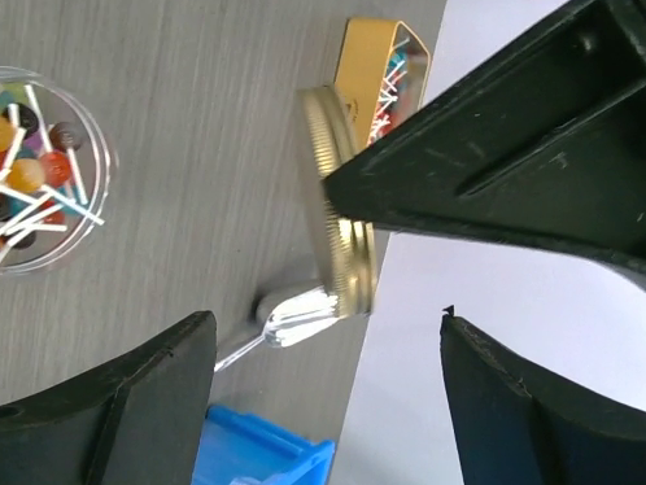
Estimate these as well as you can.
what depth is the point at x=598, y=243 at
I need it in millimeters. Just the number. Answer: 125
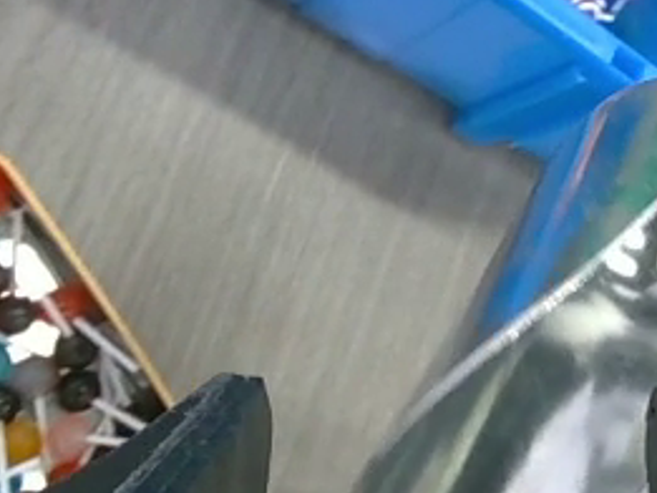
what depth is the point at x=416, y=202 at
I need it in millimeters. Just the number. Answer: 403
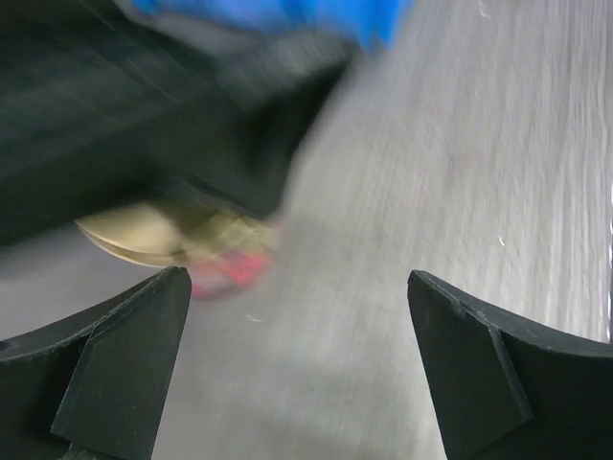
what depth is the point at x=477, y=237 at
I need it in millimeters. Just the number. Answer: 213
